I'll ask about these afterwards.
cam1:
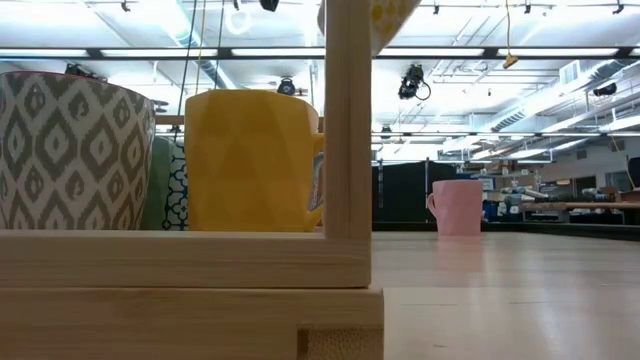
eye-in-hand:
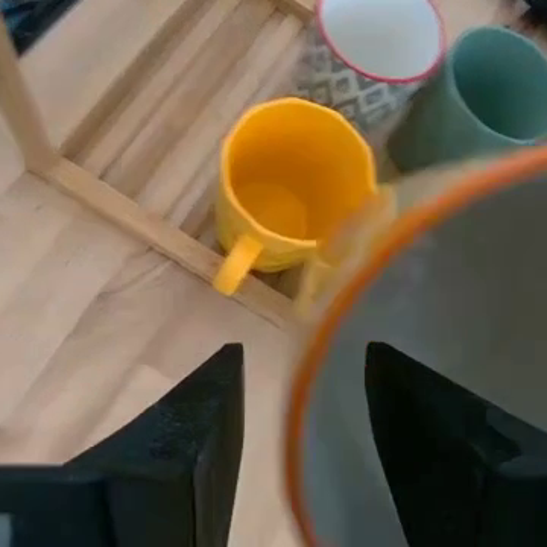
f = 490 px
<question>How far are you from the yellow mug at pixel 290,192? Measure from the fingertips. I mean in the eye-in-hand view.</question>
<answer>0.261 m.</answer>
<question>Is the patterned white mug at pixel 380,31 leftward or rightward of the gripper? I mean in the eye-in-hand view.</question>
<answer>Right.</answer>
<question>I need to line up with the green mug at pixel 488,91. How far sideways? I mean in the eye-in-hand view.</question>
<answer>0.160 m to the right.</answer>
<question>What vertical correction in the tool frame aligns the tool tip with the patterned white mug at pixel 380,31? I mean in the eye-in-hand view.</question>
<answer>0.091 m up.</answer>
